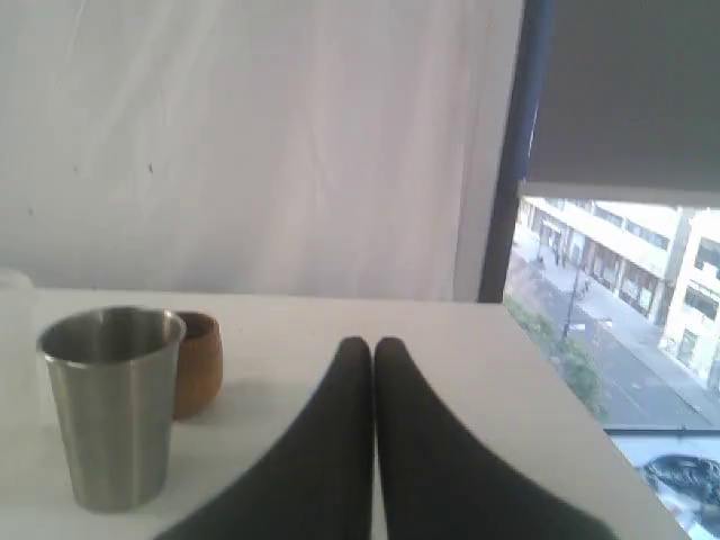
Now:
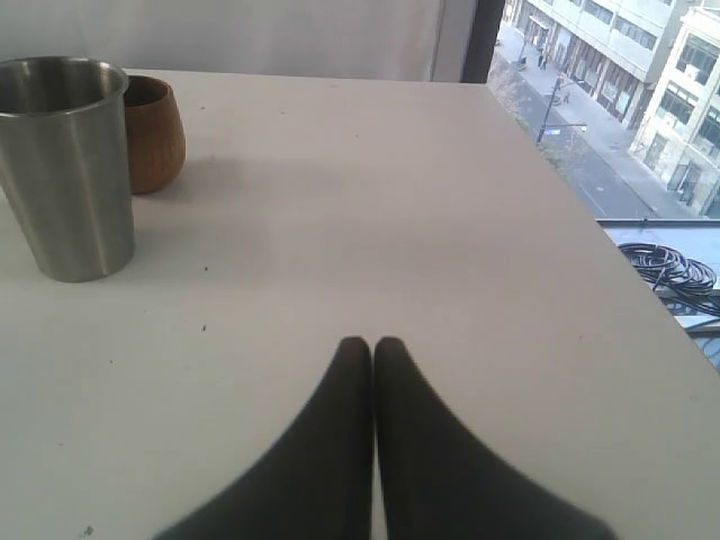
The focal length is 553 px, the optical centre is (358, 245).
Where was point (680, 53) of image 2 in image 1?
[695, 253]
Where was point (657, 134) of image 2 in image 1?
[686, 330]
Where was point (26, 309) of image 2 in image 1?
out of view
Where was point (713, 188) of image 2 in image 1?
out of view
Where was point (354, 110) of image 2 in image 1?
[379, 325]
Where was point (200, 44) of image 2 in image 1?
[243, 267]
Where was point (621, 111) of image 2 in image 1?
[645, 307]
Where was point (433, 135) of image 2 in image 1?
[453, 349]
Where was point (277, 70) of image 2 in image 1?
[309, 286]
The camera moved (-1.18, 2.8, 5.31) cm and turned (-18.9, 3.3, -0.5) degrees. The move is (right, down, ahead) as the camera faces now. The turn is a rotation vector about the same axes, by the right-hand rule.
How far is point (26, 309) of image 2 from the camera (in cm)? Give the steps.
Same point in image 1: out of view, so can't triangulate
Estimated depth ≈ 36.2 cm
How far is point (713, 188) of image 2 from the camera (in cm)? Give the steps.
Same point in image 1: out of view, so can't triangulate
Estimated depth ≈ 159.5 cm
